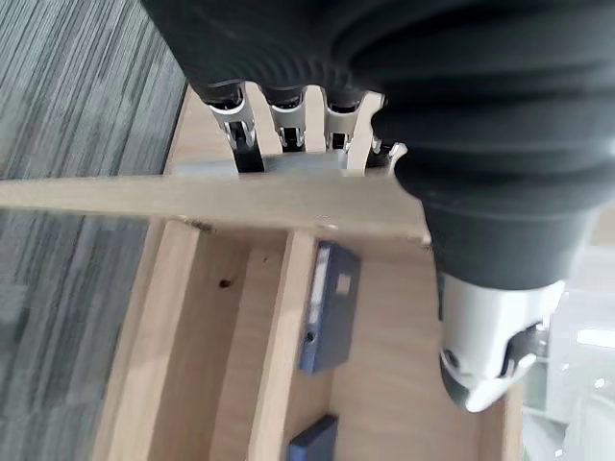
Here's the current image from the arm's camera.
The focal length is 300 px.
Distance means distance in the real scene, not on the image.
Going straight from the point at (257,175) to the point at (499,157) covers 4 in.
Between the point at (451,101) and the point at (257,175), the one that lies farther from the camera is the point at (257,175).
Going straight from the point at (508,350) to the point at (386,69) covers 3 in.
